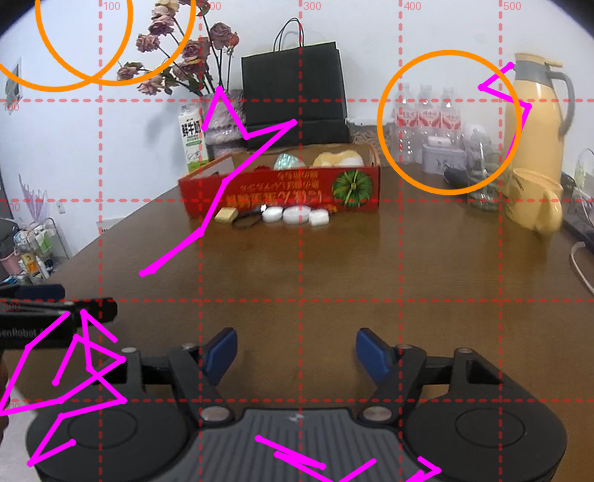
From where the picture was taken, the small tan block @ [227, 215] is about 414 mm away.
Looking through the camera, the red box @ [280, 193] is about 408 mm away.
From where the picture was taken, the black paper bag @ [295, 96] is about 580 mm away.
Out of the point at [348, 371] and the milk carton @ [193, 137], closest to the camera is the point at [348, 371].
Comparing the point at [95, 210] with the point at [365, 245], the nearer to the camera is the point at [365, 245].
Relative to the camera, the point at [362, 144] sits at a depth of 541 mm.
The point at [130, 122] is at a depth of 822 mm.
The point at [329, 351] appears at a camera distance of 195 mm.
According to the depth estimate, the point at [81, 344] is 214 mm from the camera.
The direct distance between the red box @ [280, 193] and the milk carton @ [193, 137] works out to 493 mm.
